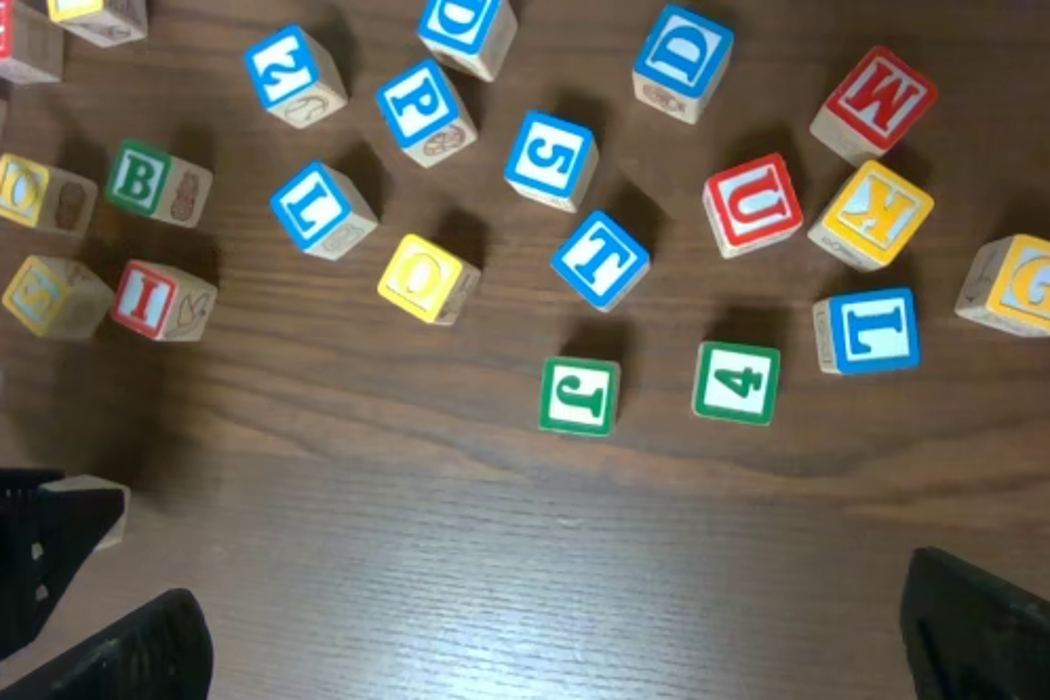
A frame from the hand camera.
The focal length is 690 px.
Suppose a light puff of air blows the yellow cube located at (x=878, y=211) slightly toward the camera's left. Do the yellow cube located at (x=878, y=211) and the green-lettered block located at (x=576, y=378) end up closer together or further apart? closer together
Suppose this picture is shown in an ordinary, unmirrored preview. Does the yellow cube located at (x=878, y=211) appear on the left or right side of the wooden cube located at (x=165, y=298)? right
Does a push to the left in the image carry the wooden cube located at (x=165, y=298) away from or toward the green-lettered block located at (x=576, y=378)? away from
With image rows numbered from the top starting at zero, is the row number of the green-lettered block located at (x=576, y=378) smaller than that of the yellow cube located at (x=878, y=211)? no
